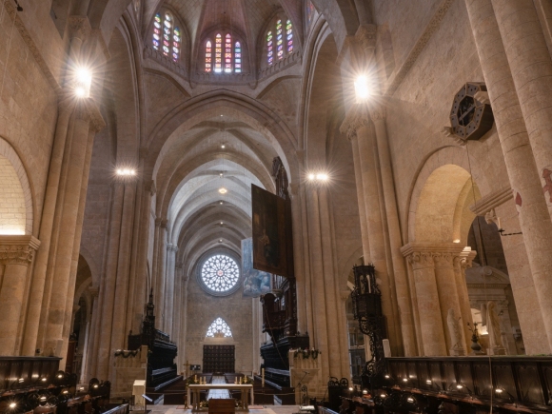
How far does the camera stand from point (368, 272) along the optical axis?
10.3m

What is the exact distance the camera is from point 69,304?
957 centimetres

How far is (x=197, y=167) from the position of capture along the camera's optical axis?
2537 cm

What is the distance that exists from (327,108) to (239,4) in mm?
7426

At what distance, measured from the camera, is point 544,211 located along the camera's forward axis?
17.9ft

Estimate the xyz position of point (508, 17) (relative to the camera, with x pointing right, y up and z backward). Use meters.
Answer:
(3.00, 2.46, -5.90)

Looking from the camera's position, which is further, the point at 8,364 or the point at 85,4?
the point at 85,4

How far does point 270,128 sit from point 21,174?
13.1 m

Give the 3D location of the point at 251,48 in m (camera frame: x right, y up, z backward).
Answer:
(-1.25, 7.86, -21.25)

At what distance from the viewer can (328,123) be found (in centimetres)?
1895

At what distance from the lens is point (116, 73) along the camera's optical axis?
16558 mm

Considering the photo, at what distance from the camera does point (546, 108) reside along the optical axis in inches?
210

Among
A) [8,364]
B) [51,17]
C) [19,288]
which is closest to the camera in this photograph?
[8,364]

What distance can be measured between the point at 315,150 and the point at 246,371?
945 inches

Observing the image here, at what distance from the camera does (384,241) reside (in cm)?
1051

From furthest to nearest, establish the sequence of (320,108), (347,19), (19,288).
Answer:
1. (320,108)
2. (347,19)
3. (19,288)

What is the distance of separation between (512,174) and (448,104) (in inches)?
114

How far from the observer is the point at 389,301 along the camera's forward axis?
10.1 metres

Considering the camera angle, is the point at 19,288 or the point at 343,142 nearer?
the point at 19,288

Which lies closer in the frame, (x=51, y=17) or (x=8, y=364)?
(x=8, y=364)

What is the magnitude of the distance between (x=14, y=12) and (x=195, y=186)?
71.4 feet

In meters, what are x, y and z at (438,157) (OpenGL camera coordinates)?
(3.18, 0.97, -8.80)

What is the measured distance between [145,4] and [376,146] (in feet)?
42.8
